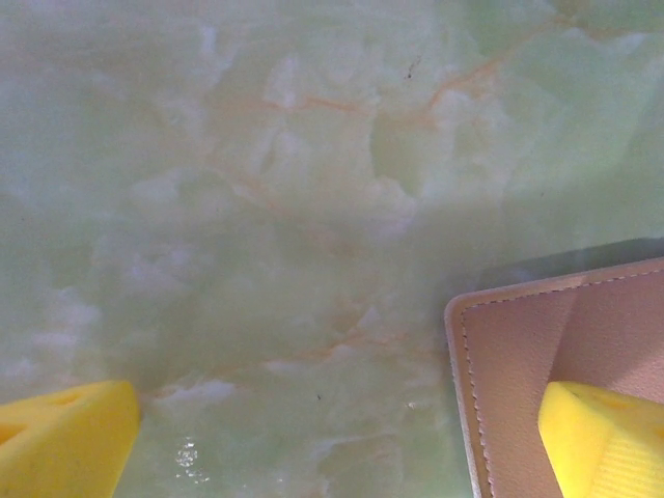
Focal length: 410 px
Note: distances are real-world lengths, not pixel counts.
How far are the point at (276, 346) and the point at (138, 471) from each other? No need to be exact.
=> 4 cm
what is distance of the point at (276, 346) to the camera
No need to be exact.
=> 10 cm
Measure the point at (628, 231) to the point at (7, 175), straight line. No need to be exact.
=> 15 cm
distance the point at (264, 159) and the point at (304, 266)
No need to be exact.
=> 3 cm
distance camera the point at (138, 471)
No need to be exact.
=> 10 cm
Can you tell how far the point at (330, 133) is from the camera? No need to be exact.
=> 10 cm
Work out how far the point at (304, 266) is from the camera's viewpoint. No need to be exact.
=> 10 cm
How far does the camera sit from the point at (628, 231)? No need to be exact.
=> 10 cm
